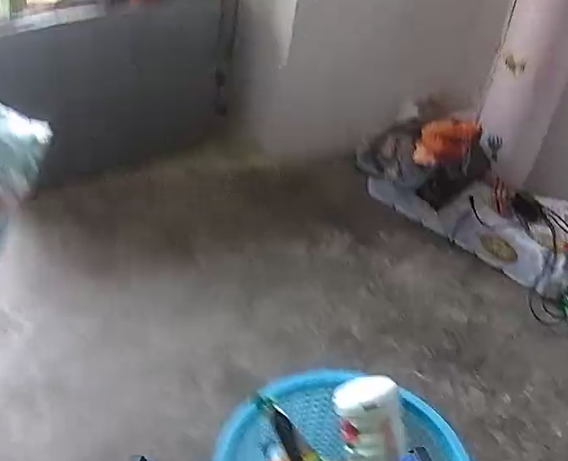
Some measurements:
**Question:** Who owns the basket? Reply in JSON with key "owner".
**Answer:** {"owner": "can't tell from the photo"}

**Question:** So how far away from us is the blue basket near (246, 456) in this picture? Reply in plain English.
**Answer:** In this image, the depth of the blue basket near (246, 456) is roughly 46.0 cm.

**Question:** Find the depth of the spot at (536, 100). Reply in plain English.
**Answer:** The camera sees the spot at (536, 100) at a depth of 106.2 cm.

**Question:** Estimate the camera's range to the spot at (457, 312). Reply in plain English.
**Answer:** The depth of the spot at (457, 312) is 94.7 cm.

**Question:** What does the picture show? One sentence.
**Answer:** It shows a room with a rough grey floor, a blue basket holding a white container and other items in the foreground, and a cluttered pile with something orange and dark cables at the right.

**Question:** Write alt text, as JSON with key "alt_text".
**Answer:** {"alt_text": "A blurry view of a bare grey floor, with a round blue basket of containers in front and a pile of assorted items against the wall."}

